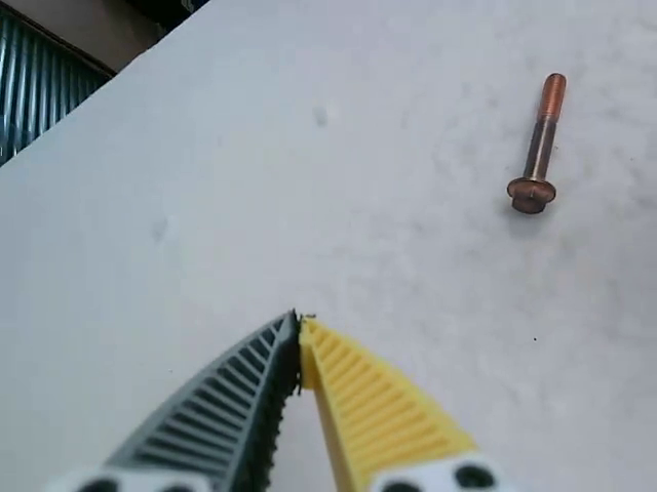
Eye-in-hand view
1. How far from the camera would you say pixel (x=420, y=242) is?
a) 42.0 centimetres b) 23.9 centimetres
b
2. How far away does the bolt at (x=539, y=147) sit from the point where this was shot?
a) 21.6 centimetres b) 13.1 centimetres
a
3. depth of pixel (x=420, y=365)
a) 21.5 centimetres b) 37.1 centimetres
a
4. Tell me the distance from the viewpoint to pixel (x=410, y=30).
a) 17.1 centimetres b) 30.2 centimetres
b
5. Along the viewing direction, how far away is pixel (x=204, y=236)?
a) 49.1 centimetres b) 20.7 centimetres c) 31.9 centimetres
c
6. Is it pixel (x=596, y=427) or pixel (x=283, y=431) that's farther from the camera?
a) pixel (x=596, y=427) b) pixel (x=283, y=431)
b
7. dist the bolt at (x=539, y=147) to pixel (x=410, y=30)?
a) 19.4 centimetres b) 13.6 centimetres
b
